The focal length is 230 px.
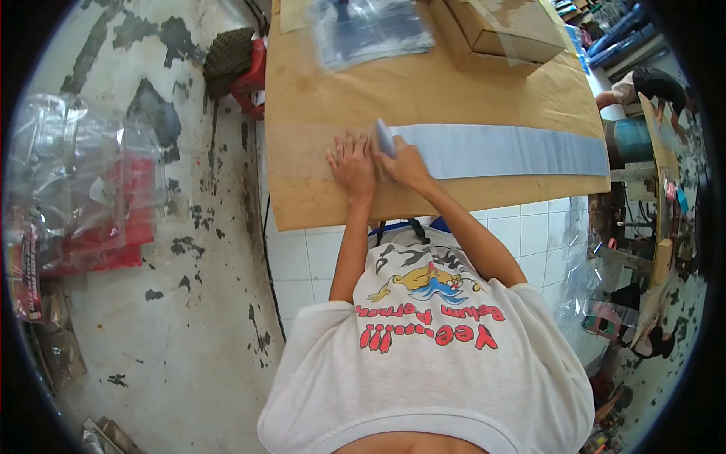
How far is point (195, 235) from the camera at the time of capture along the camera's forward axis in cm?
78.5

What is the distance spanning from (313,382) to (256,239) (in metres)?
1.268

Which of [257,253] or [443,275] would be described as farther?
[257,253]

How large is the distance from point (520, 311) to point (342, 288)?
1.037 ft

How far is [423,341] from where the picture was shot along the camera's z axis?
20.0 centimetres

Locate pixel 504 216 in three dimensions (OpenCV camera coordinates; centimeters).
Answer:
(97.2, -4.5, 132.2)

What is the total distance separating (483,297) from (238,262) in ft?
3.826

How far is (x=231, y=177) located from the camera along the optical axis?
108.4cm

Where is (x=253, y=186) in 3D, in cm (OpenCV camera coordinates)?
(-63.7, -22.7, 130.8)

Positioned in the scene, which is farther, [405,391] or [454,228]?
[454,228]

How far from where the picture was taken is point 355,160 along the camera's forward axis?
1.498 feet

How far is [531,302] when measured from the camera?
24.4cm

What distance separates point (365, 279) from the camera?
1.195 ft

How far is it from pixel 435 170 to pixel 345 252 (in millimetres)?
265

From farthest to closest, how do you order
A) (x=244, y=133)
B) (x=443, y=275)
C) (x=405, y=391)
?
(x=244, y=133) → (x=443, y=275) → (x=405, y=391)

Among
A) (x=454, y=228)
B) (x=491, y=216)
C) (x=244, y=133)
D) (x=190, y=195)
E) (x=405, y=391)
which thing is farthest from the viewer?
(x=491, y=216)

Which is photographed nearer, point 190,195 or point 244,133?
point 190,195

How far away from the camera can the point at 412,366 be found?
0.583 ft

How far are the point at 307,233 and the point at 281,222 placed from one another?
0.898 m

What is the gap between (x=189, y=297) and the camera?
691 millimetres

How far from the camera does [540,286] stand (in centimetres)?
132.6

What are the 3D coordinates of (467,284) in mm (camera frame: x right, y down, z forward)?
(145, 81, 277)

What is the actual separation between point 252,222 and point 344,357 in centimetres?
124.5
